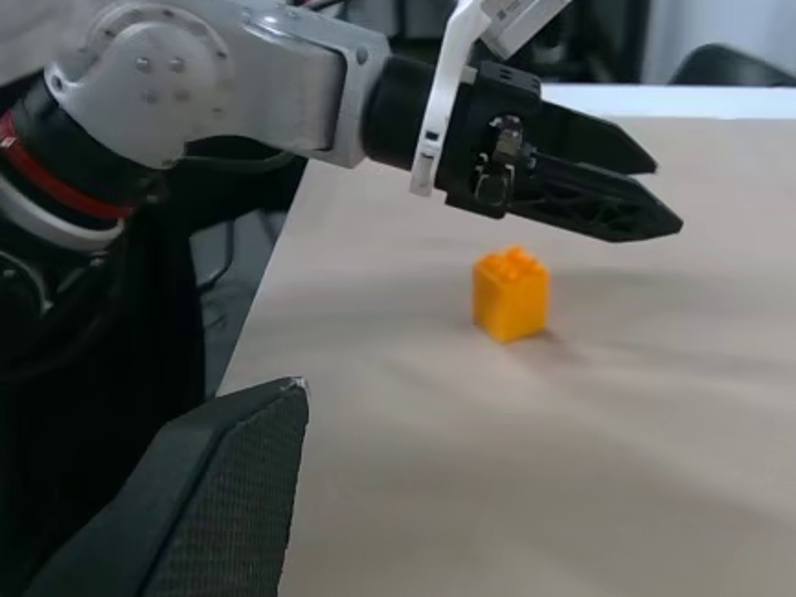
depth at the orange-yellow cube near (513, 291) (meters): 0.359
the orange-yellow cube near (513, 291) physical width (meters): 0.040
